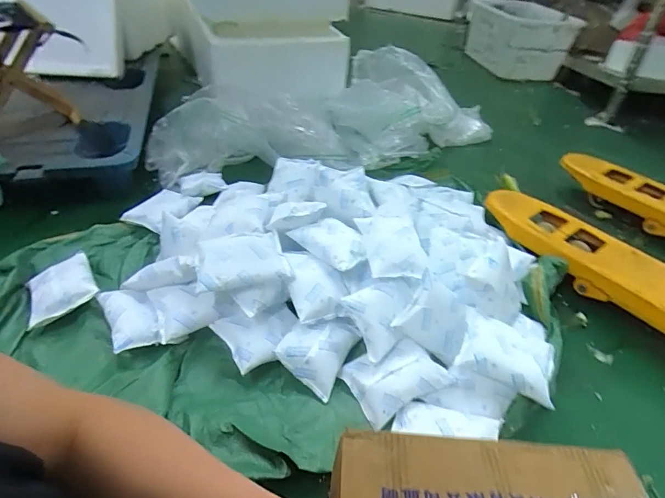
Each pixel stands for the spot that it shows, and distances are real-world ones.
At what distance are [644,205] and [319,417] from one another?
1047 millimetres

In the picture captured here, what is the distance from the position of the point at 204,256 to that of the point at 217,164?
0.571 m

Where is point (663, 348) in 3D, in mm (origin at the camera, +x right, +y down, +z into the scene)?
(663, 200, 784)

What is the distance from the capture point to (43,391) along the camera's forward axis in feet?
0.896

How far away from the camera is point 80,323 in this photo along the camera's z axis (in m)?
0.713

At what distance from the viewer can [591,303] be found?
0.855 meters

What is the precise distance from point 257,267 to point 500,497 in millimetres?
456

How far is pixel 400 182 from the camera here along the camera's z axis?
103.8cm

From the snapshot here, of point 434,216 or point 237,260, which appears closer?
point 237,260

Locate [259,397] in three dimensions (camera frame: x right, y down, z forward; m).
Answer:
(-0.114, 0.232, 0.608)

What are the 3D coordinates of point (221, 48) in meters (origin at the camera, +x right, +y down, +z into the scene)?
(-0.297, -0.538, 1.050)

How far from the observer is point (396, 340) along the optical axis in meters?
0.667

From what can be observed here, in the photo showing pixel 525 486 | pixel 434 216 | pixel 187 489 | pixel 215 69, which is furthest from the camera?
pixel 215 69

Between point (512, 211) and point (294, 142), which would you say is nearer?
point (512, 211)

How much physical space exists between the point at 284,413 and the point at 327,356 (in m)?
0.109

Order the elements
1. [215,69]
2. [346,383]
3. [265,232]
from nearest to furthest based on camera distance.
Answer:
1. [346,383]
2. [265,232]
3. [215,69]

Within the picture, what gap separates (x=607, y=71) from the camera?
1.816 m

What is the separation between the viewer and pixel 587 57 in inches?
83.19

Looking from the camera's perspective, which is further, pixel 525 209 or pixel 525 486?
pixel 525 209

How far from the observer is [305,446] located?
1.813ft

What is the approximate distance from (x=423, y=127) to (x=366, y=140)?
0.197 meters

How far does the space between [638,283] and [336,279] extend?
24.03 inches

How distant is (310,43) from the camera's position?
1.137 meters
